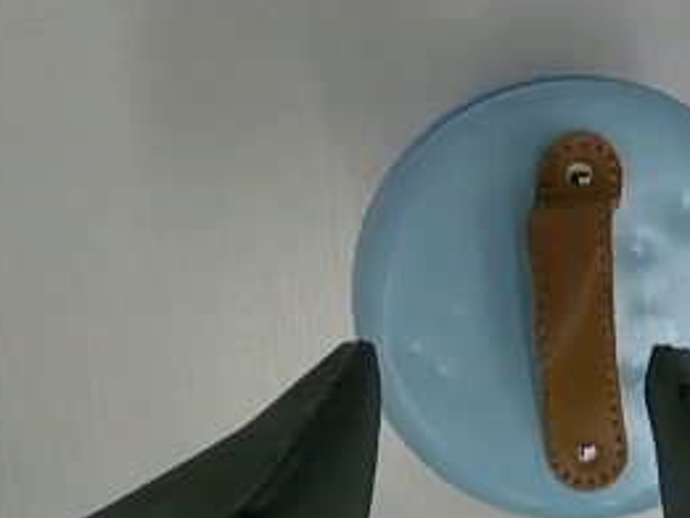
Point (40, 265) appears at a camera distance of 420 millimeters.
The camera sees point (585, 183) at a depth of 221 millimeters.
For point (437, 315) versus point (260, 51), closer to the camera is point (437, 315).
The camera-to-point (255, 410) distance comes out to 416 millimeters.
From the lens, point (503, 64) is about 380 millimeters away.
